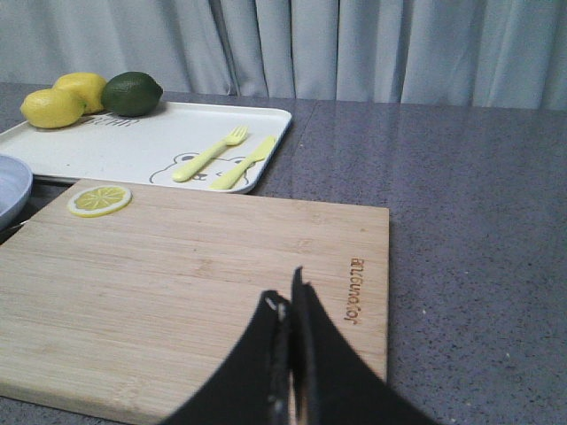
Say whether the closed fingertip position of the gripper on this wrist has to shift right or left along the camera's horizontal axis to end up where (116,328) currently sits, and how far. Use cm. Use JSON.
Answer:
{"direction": "left", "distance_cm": 11.2}

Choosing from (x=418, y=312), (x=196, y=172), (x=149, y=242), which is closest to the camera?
(x=418, y=312)

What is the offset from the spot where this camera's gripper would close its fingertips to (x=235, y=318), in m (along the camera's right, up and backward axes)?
(-0.034, -0.047, -0.180)

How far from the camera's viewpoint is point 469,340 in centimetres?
29.8

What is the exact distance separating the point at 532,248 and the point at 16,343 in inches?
16.01

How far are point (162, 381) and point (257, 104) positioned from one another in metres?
0.554

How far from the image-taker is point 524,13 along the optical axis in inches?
24.51

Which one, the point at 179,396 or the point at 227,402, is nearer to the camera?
the point at 227,402

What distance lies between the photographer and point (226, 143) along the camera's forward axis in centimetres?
57.1

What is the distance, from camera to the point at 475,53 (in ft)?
2.227

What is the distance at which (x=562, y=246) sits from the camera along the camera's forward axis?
387 millimetres

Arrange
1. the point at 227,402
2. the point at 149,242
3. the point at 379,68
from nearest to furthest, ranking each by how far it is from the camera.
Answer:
the point at 227,402
the point at 149,242
the point at 379,68

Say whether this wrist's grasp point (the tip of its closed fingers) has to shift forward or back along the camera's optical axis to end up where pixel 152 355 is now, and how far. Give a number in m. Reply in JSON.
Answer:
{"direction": "forward", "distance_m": 0.156}

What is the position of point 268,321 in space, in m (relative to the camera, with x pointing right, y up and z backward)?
(-0.003, -0.026, -0.093)

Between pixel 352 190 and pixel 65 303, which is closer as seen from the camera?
pixel 65 303

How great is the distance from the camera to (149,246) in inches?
14.51

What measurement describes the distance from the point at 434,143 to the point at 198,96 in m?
0.422

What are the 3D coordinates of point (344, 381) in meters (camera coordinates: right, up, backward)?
(0.010, -0.029, -0.072)

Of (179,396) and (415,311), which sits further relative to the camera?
(415,311)

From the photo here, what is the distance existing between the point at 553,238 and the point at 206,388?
1.364ft

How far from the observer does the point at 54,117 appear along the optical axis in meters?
0.622

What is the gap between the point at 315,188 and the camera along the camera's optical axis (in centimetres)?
48.4

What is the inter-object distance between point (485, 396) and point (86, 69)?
2.739 feet

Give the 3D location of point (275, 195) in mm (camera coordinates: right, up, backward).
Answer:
(-5, 8, -471)

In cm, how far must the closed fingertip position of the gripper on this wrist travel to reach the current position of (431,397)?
18.9

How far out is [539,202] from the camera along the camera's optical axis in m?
0.451

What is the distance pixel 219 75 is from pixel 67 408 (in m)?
0.620
